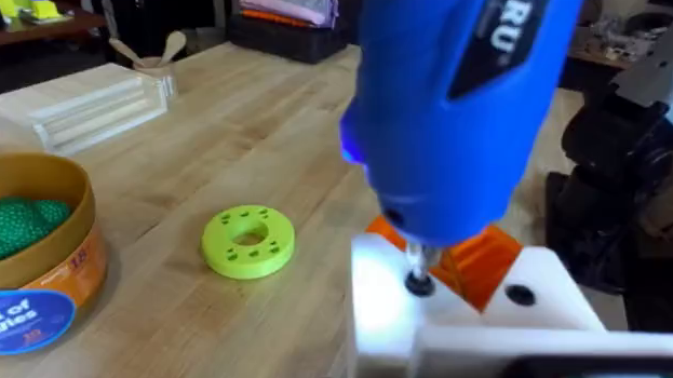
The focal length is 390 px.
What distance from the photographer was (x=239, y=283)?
371 millimetres

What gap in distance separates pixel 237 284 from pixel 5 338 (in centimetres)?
17.0

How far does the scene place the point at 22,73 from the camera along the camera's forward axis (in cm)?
262.3

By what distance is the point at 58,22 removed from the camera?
4.442ft

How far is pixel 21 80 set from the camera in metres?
2.545

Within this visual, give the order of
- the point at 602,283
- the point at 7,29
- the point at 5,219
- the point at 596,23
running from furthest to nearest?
the point at 596,23, the point at 7,29, the point at 602,283, the point at 5,219

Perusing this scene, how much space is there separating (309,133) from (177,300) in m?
0.344

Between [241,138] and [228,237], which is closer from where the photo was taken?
[228,237]

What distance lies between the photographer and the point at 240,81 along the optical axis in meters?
0.761

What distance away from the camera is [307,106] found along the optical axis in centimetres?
69.7

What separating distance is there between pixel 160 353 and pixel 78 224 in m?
0.118

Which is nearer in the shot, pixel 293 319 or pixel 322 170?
pixel 293 319

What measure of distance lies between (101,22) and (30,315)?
151.5 centimetres

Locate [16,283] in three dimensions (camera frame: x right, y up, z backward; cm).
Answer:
(-20.7, -6.1, -25.1)

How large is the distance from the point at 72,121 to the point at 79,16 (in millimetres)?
1181

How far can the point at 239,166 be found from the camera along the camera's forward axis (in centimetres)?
52.9

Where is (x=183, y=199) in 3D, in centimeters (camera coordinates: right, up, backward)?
(-18.2, -1.2, -46.5)

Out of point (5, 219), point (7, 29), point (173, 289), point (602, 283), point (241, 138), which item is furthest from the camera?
point (7, 29)

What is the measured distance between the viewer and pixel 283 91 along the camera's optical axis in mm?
740

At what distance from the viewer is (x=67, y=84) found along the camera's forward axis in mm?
569

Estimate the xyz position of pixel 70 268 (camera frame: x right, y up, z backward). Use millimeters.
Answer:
(-193, -58, -283)

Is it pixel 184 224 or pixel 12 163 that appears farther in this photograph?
pixel 184 224

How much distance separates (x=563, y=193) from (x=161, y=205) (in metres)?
0.472
